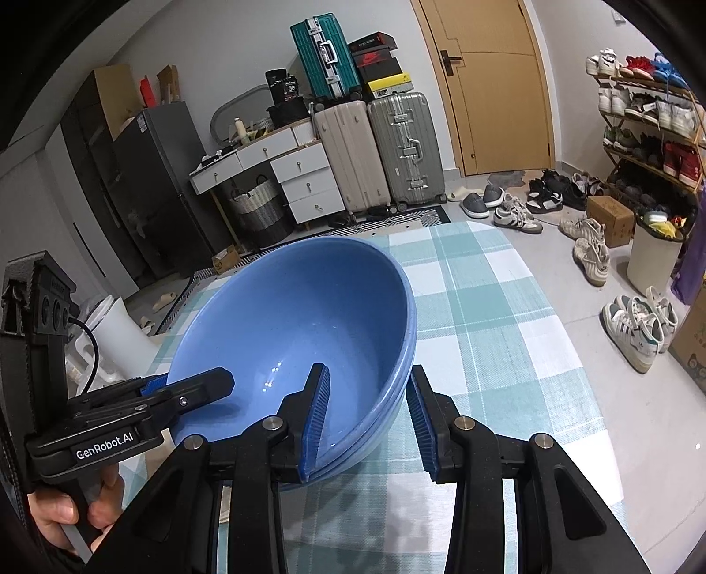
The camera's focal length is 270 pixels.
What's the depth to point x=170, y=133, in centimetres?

146.0cm

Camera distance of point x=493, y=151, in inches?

77.6in

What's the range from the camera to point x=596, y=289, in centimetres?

83.8cm

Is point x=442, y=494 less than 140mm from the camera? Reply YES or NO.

NO

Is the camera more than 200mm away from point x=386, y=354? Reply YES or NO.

NO

